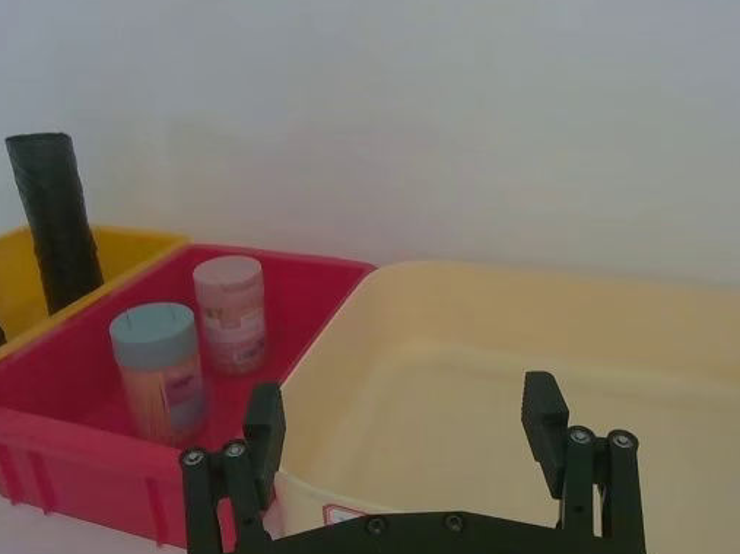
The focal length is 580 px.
[INFO] the cream plastic tub at (673, 346) range from camera: 0.400 metres
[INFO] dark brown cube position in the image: not in frame
[INFO] depth at the spot at pixel (168, 401): 0.350 metres
